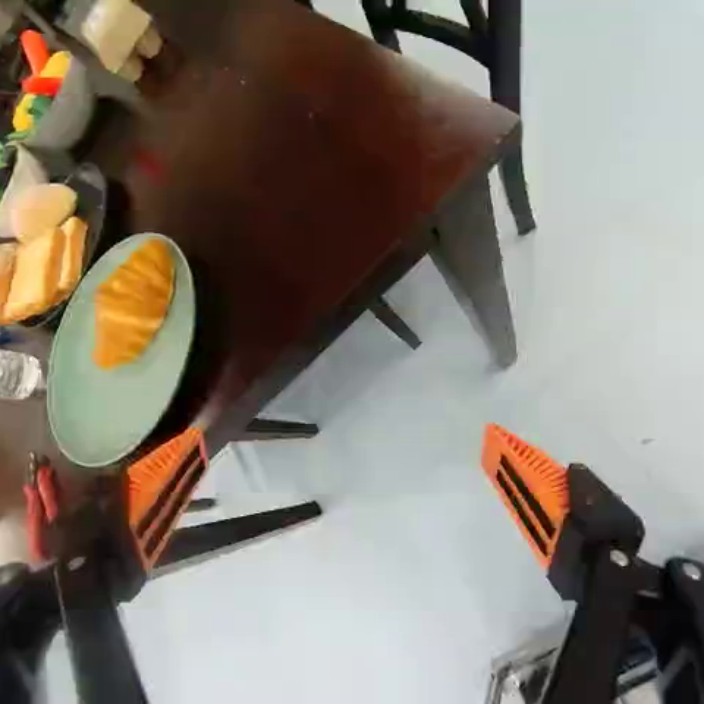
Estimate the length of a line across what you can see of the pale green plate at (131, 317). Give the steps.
Actual size: about 23.8 cm
Edges: (85, 466), (157, 234)
Apparent size = sqrt((157 - 85)^2 + (466 - 234)^2) = 243 px
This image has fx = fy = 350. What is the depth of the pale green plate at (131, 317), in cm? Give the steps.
Depth = focal length * actual size / apparent size = 350 * 23.8 / 243 = 34.3 cm
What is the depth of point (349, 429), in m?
0.97
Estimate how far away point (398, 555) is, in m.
0.83
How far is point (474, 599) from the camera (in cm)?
74.3
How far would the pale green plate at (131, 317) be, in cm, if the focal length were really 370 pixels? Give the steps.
Depth = focal length * actual size / apparent size = 370 * 23.8 / 243 = 36.2 cm
